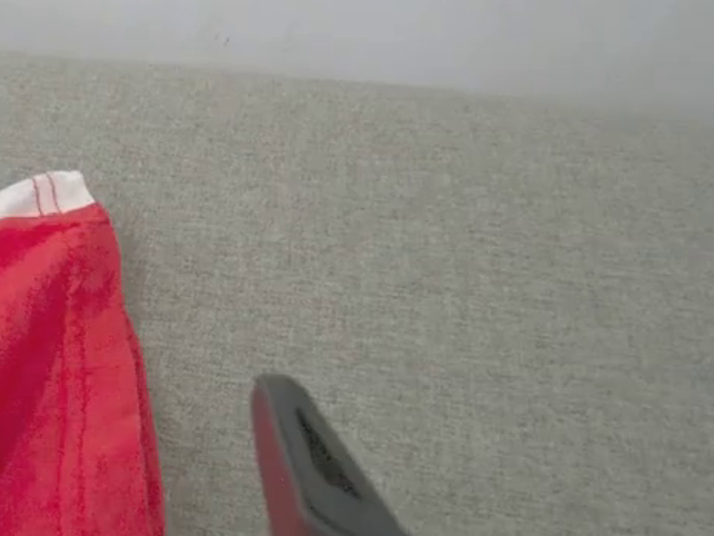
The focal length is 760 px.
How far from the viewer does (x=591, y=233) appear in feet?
0.929

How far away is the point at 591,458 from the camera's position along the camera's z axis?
0.712 ft

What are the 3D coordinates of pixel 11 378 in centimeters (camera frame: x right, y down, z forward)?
(-8.2, 2.7, 17.1)

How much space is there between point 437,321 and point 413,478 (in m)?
0.054

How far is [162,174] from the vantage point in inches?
10.29

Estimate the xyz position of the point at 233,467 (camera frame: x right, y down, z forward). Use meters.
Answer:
(-0.029, 0.049, 0.187)

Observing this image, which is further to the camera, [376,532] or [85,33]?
[85,33]

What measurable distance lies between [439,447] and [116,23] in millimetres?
314

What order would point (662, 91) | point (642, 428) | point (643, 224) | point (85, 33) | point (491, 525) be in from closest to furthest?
point (491, 525) < point (642, 428) < point (643, 224) < point (85, 33) < point (662, 91)

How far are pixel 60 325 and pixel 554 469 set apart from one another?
0.428 feet

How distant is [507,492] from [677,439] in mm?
53

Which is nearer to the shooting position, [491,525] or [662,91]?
[491,525]

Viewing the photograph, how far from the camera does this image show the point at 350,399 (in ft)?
0.691

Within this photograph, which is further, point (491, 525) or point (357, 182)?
point (357, 182)

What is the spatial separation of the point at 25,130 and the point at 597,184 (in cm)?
20.5

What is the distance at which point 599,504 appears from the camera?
0.208 meters

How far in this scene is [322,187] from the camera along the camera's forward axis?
0.273 meters

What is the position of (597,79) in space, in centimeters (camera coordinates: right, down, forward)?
(11.9, -9.7, 45.5)

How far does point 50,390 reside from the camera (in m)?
0.178

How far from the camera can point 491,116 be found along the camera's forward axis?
1.057 ft

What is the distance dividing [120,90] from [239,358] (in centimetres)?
14.2

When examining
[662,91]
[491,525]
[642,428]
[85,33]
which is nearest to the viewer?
[491,525]

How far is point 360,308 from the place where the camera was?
0.235 metres
